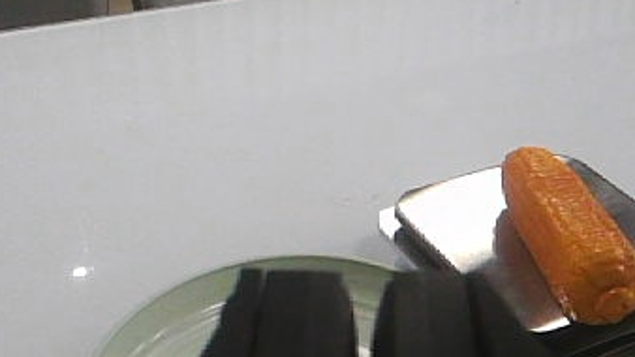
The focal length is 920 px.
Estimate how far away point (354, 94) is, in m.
0.754
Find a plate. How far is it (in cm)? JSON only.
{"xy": [149, 354], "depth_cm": 46.0}
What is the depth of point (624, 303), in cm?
43.9
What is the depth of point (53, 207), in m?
0.598
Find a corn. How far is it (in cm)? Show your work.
Position in the image: (587, 263)
Edges: (534, 257), (603, 211)
Span in pixels = sqrt((603 - 534)**2 + (257 - 211)**2) = 83 px
Actual span ~ 4.2 cm
Depth = focal length * actual span / span in pixels = 920 * 4.2 / 83 = 46.6 cm
